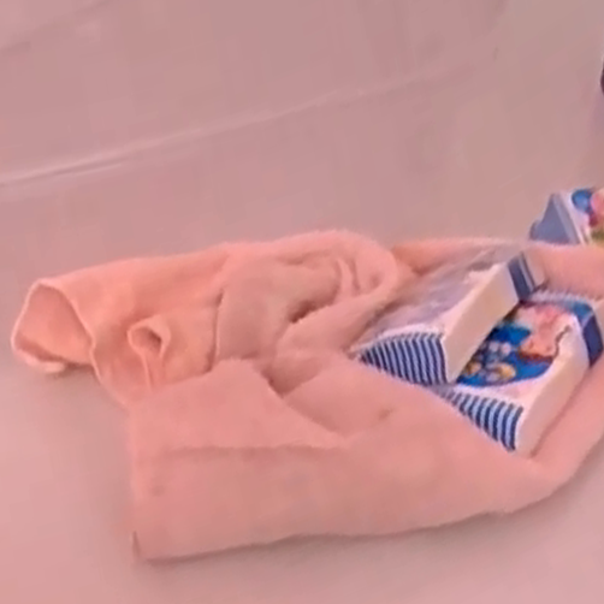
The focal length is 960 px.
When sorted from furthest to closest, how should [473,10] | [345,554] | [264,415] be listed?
[473,10] → [345,554] → [264,415]

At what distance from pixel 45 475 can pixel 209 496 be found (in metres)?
0.12

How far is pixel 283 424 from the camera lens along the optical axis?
1.335ft

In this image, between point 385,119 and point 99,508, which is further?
point 385,119

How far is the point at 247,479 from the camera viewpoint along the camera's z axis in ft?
1.32

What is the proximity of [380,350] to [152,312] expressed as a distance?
12.0 cm

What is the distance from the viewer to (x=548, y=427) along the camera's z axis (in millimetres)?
438

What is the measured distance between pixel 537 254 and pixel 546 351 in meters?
0.06

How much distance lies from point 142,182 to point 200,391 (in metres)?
0.12

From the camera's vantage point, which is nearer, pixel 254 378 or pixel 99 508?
pixel 254 378

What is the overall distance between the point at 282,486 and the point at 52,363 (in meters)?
0.16

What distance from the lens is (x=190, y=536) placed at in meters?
0.41

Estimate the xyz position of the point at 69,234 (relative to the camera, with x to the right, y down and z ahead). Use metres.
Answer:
(-0.127, -0.037, 0.533)

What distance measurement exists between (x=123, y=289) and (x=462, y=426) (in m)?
0.18

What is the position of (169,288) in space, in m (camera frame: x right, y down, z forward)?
(-0.068, -0.007, 0.497)

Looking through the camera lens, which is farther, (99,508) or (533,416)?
(99,508)

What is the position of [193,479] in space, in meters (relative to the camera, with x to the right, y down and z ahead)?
(-0.045, 0.074, 0.405)

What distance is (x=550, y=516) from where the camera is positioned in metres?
0.45

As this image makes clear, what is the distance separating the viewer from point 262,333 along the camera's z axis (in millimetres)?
490

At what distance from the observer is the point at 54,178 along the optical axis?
0.45m

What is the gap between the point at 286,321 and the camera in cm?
48.6

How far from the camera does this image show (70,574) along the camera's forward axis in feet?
1.62

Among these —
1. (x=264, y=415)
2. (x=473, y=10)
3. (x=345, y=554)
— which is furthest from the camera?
(x=473, y=10)
